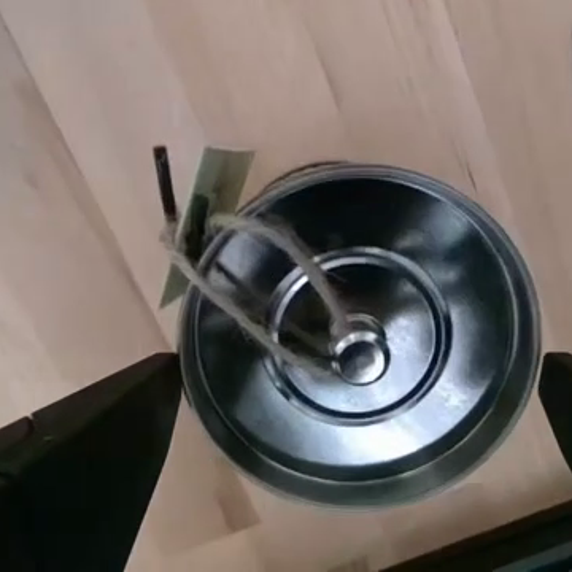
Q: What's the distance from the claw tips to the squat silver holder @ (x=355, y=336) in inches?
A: Roughly 0.6 inches
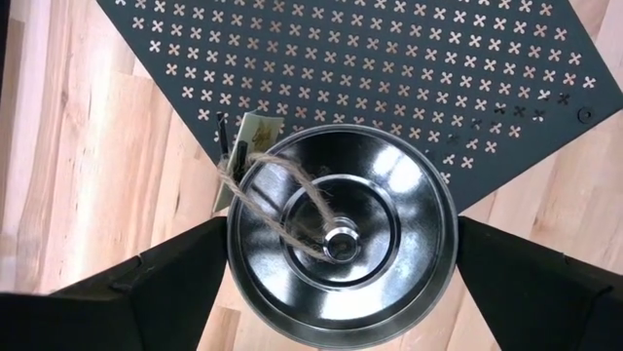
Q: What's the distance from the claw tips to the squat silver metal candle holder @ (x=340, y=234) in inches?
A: Roughly 0.6 inches
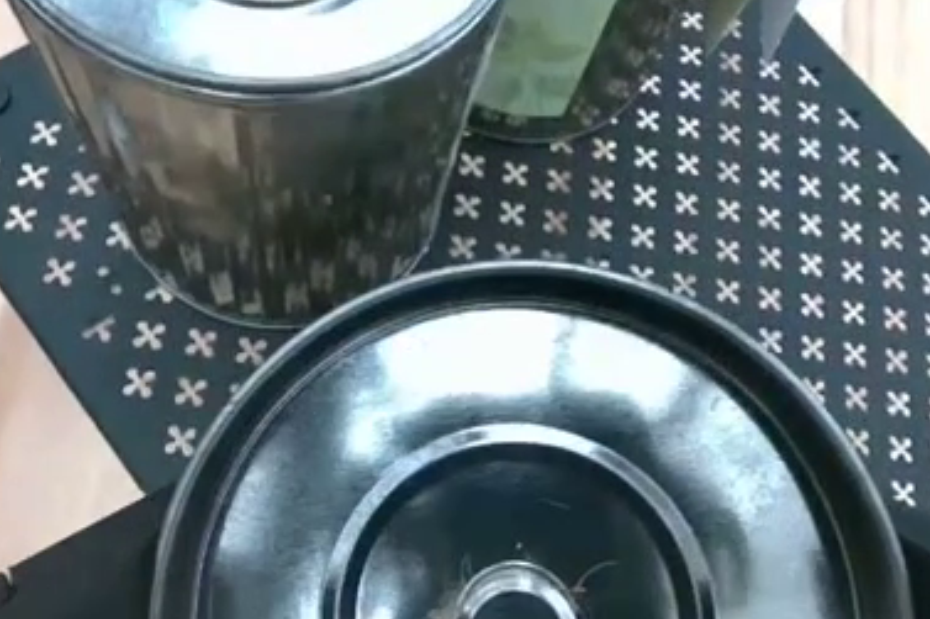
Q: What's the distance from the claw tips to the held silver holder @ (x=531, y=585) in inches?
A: Roughly 1.0 inches
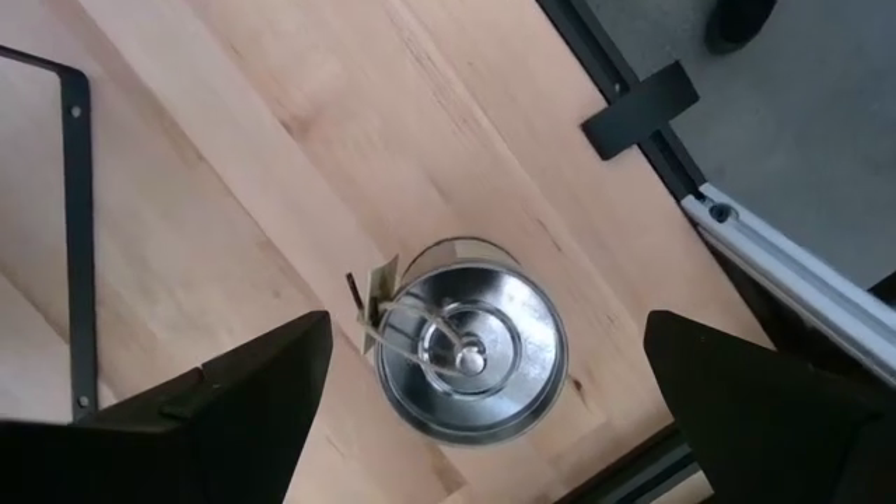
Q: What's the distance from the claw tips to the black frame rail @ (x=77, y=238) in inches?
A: Roughly 10.9 inches
